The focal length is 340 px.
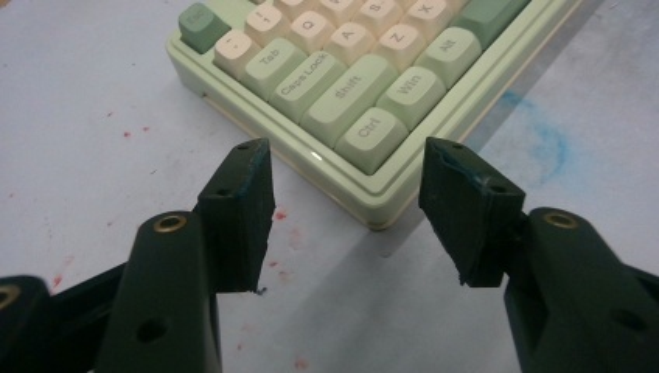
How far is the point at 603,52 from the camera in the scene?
145 millimetres

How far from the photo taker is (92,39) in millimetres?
237

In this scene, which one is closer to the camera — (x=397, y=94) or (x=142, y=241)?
(x=142, y=241)

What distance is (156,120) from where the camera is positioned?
18.8 centimetres

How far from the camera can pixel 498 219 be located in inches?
2.98

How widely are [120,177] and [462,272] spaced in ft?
0.559

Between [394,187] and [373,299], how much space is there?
4.2 centimetres

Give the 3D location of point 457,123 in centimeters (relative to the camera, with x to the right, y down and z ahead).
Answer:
(4.7, -2.4, 12.5)

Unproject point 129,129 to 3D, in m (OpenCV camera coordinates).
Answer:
(-0.113, -0.032, 0.189)

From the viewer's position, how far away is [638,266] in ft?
0.360

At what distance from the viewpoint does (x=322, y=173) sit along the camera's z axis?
0.416ft

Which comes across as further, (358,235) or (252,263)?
(358,235)

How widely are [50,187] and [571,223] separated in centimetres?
23.3

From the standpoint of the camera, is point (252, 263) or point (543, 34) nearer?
point (252, 263)

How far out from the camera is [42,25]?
260 millimetres

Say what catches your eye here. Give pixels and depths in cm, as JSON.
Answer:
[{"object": "keyboard", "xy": [341, 94], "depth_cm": 12.8}]

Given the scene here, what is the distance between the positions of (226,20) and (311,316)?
14.3 cm

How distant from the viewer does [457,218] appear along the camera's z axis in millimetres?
87
